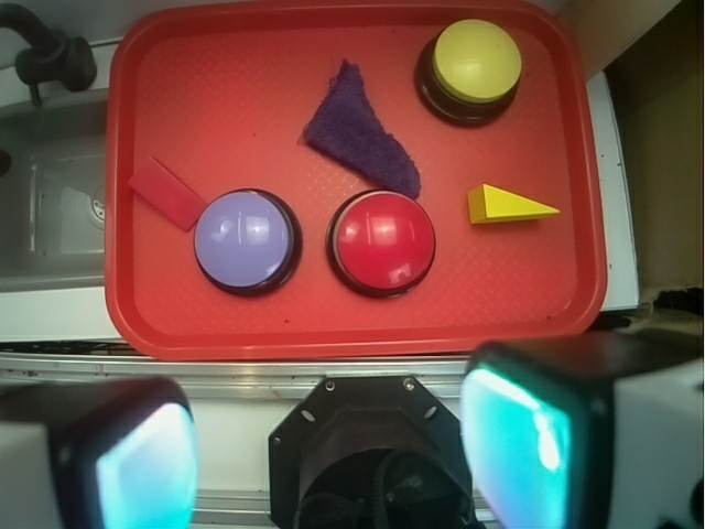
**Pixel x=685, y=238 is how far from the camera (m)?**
0.267

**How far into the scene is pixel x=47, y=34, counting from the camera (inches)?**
10.6

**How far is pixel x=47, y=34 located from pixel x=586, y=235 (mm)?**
481

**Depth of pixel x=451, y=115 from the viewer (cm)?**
30.3

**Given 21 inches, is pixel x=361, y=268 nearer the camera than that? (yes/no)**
Yes.

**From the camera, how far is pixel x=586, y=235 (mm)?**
295

